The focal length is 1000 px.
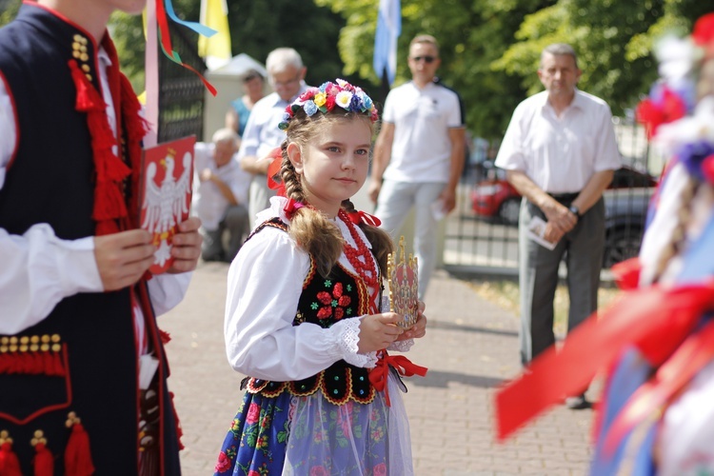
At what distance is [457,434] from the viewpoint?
552 cm

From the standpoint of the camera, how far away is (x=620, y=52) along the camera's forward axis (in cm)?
1329

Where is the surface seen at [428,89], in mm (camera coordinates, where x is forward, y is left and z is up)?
(7977, -576, 1186)

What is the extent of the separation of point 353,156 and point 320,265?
39 cm

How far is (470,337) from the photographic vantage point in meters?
8.13

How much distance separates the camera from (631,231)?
1180cm

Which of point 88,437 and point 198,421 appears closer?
point 88,437

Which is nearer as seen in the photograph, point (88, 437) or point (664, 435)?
point (664, 435)

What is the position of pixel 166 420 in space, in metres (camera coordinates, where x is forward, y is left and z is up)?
(2.38, 0.46, -0.44)

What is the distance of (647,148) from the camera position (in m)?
12.4

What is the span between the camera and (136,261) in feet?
6.96

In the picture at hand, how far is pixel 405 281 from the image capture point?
9.90 feet

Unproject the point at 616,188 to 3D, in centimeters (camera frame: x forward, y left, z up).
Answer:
(1225, -319, 62)

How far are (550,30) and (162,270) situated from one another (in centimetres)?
1275

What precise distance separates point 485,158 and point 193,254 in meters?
16.6

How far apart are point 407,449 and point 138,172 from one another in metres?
1.40

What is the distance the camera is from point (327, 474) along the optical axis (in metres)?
3.03

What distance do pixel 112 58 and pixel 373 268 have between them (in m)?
1.19

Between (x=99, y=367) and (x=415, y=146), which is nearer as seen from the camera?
(x=99, y=367)

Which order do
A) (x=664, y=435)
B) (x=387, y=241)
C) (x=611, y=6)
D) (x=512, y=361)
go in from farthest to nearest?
(x=611, y=6) → (x=512, y=361) → (x=387, y=241) → (x=664, y=435)

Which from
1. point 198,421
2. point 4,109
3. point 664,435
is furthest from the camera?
point 198,421

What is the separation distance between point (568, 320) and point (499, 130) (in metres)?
12.2

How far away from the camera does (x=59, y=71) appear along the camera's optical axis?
2.14 meters
